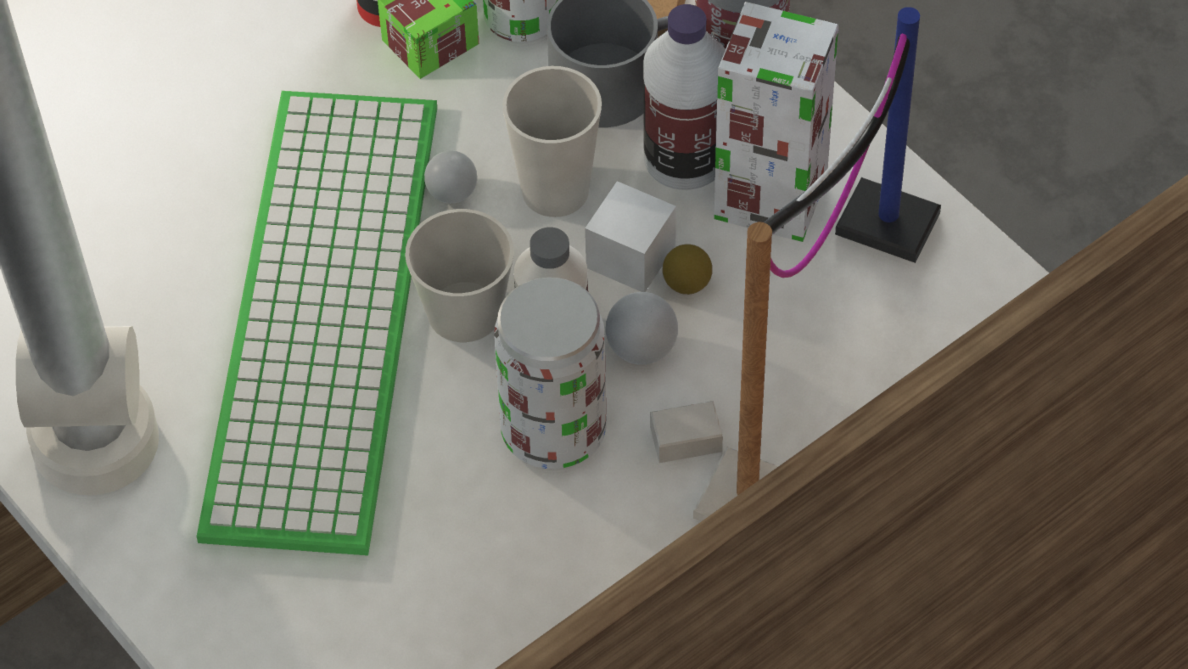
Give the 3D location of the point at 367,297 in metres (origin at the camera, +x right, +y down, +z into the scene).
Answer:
(-0.179, -0.029, 2.531)

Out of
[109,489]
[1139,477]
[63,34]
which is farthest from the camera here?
[63,34]

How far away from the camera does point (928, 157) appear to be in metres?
3.813

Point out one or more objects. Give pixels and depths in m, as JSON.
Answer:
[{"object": "box", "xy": [773, 115], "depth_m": 2.459}, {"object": "cup", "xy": [461, 272], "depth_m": 2.546}]

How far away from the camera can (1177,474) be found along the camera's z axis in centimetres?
234.0

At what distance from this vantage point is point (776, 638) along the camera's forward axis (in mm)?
2034

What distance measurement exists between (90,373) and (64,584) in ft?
3.896

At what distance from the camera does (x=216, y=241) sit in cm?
258.6

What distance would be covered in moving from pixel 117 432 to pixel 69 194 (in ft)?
0.889

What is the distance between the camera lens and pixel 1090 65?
3891mm

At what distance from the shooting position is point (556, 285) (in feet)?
7.783

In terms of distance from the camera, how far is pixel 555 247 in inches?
95.66

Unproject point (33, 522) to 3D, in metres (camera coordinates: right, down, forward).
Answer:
(-0.426, 0.143, 2.436)

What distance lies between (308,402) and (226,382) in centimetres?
7.0

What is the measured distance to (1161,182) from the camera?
3787 mm

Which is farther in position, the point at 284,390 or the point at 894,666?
the point at 284,390

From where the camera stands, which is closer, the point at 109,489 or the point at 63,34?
the point at 109,489

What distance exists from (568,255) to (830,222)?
20.8 centimetres
